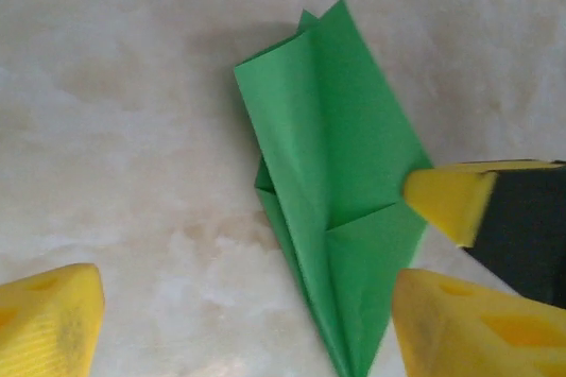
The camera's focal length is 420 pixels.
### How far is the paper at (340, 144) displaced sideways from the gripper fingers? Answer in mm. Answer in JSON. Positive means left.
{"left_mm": -45}

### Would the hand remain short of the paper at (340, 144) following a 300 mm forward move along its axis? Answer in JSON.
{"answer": false}

